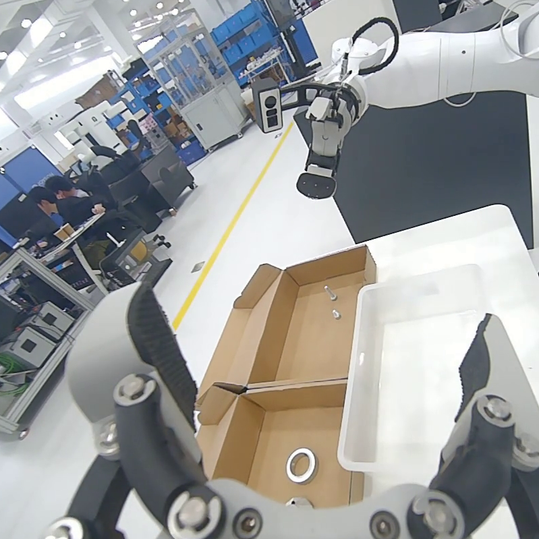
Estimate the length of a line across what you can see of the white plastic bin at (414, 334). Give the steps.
True size ≈ 29.1 cm
Edges: (400, 466), (426, 274)
Apparent size = sqrt((426 - 400)^2 + (466 - 274)^2) = 194 px
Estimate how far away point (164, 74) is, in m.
4.849
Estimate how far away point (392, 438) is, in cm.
46.5
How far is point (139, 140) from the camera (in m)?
4.180
